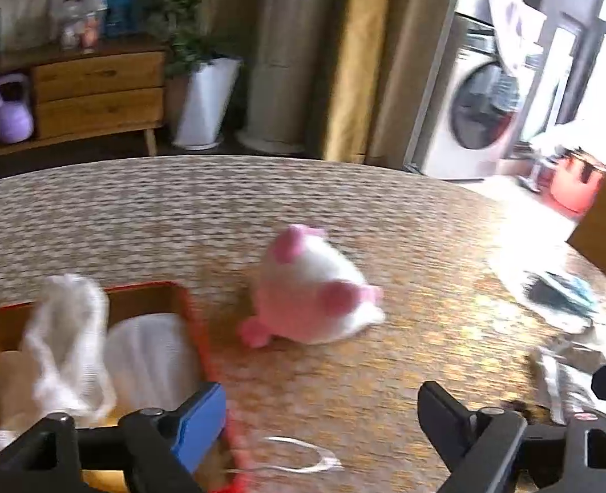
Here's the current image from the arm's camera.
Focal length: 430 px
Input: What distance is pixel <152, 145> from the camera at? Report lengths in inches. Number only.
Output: 64.3
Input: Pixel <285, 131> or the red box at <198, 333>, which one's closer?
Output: red box at <198, 333>
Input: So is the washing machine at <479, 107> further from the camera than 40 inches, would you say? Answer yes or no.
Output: Yes
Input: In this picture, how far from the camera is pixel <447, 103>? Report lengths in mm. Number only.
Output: 1709
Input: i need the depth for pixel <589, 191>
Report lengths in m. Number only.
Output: 2.007
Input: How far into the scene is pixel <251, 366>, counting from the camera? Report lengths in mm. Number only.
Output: 352
